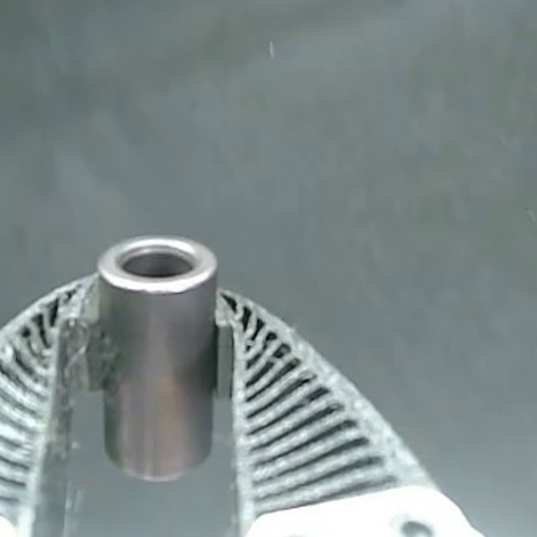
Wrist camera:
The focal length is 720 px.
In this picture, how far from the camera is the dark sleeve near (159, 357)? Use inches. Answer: 4.5 in
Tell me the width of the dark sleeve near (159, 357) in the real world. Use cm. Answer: 2.1 cm
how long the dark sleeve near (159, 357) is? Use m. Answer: 0.041 m
